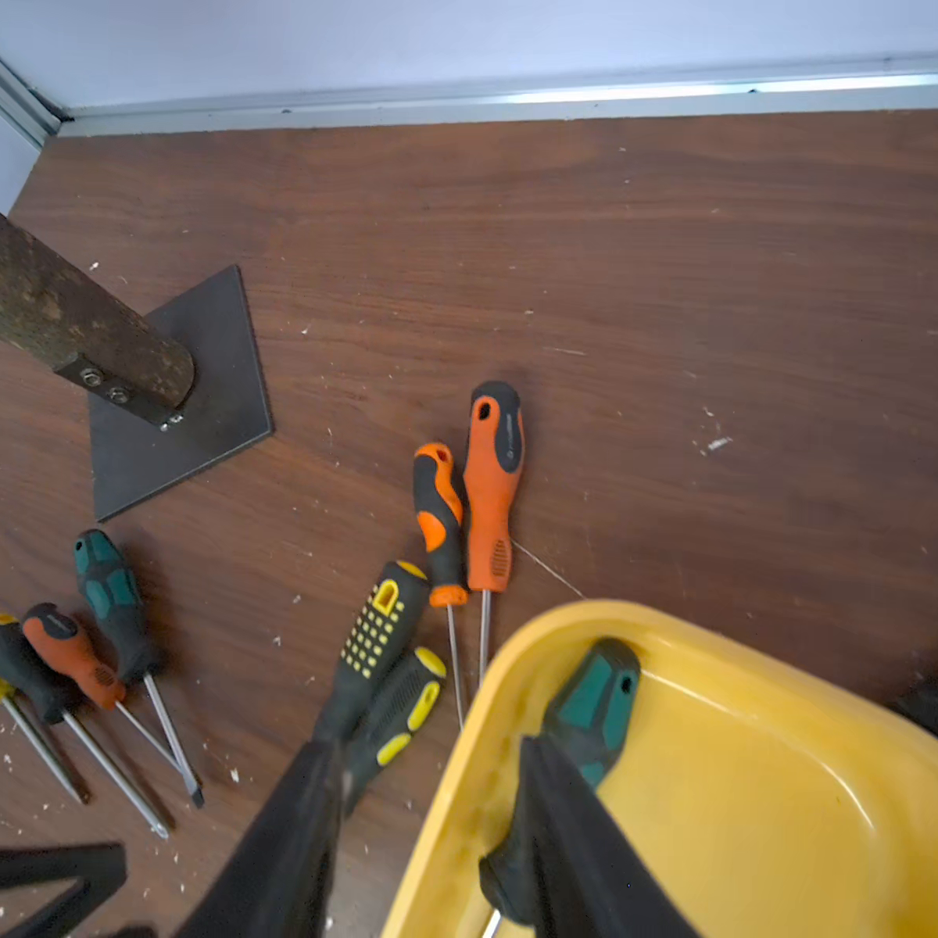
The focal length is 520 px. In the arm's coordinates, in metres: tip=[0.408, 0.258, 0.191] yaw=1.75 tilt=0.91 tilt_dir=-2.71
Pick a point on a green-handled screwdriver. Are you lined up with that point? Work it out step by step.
Green-handled screwdriver: pixel (588, 711)
Spot straight below the gripper: (532, 740)
Error right in the picture ~ 0.026 m
Error up in the picture ~ 0.011 m
Picture right, in the arm's axes = (cos(yaw), sin(yaw)) = (cos(1.75), sin(1.75)) = (-0.178, 0.984)
Picture up, in the arm's axes = (-sin(yaw), cos(yaw)) = (-0.984, -0.178)
Move = error right * picture right + error up * picture up = 0.026 * (-0.178, 0.984) + 0.011 * (-0.984, -0.178) = (-0.015, 0.024) m
Goal = tip + move = (0.408, 0.258) + (-0.015, 0.024) = (0.393, 0.282) m
Distance to move = sqrt((-0.015)**2 + 0.024**2) = 0.028 m
Lined up (within 0.02 m)? 0.028 >= 0.02, so no
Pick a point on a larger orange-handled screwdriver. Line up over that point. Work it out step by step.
Larger orange-handled screwdriver: pixel (495, 441)
Spot straight below the gripper: (532, 740)
Error right in the picture ~ -0.005 m
Error up in the picture ~ 0.131 m
Picture right, in the arm's axes = (cos(yaw), sin(yaw)) = (cos(1.75), sin(1.75)) = (-0.178, 0.984)
Picture up, in the arm's axes = (-sin(yaw), cos(yaw)) = (-0.984, -0.178)
Move = error right * picture right + error up * picture up = -0.005 * (-0.178, 0.984) + 0.131 * (-0.984, -0.178) = (-0.128, -0.028) m
Goal = tip + move = (0.408, 0.258) + (-0.128, -0.028) = (0.280, 0.230) m
Distance to move = sqrt((-0.128)**2 + (-0.028)**2) = 0.131 m
Lined up to begin with (within 0.02 m)? 0.131 >= 0.02, so no
